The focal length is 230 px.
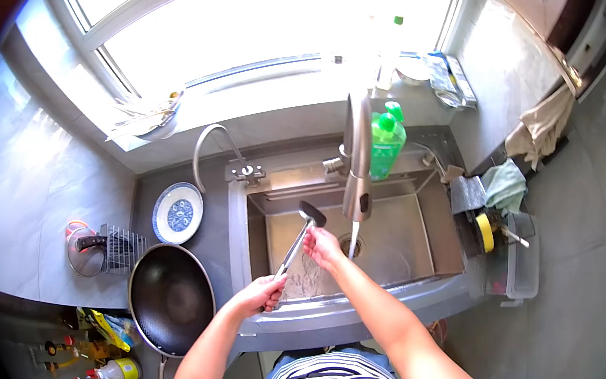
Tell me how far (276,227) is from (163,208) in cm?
54.4

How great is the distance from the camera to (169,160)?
70.7 cm

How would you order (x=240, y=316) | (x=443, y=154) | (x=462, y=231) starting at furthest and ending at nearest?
(x=443, y=154) > (x=462, y=231) > (x=240, y=316)

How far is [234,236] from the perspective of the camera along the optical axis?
0.653 metres

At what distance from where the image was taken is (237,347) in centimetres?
51.5

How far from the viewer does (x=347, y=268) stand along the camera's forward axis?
0.434 meters

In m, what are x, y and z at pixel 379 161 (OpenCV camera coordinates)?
(0.196, -0.074, 0.575)

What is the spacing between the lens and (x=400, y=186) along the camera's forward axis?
81.6cm

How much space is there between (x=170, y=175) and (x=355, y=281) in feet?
3.104

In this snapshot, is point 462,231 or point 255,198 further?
point 255,198

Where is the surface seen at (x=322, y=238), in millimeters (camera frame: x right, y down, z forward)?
(42, 111, 513)

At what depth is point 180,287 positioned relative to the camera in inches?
23.00

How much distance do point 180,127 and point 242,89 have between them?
8.75 inches

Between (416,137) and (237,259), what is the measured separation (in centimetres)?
70.2

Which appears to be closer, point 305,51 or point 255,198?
point 305,51

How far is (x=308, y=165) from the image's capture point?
27.31 inches

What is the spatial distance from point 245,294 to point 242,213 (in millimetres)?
304

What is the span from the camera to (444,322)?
89.6 cm

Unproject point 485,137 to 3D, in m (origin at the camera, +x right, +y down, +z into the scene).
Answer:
(0.526, -0.163, 0.510)

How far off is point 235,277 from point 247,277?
0.038m

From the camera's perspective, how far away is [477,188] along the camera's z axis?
0.526m

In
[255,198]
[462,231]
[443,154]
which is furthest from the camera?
[255,198]

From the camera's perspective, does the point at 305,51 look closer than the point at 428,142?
Yes
